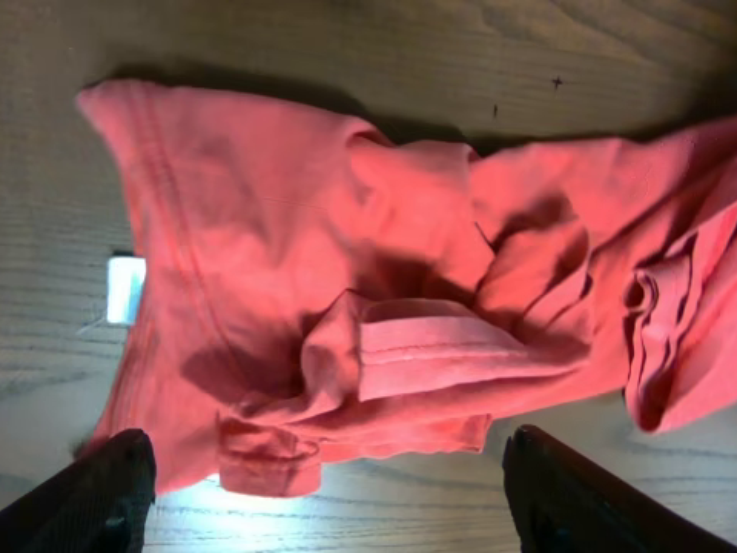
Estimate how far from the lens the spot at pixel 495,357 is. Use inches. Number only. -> 9.7
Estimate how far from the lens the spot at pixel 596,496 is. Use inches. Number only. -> 2.8
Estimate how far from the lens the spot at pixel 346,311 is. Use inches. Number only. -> 9.1
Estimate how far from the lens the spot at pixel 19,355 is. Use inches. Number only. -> 8.6
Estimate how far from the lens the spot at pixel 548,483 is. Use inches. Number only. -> 3.3
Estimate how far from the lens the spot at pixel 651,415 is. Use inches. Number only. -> 12.9
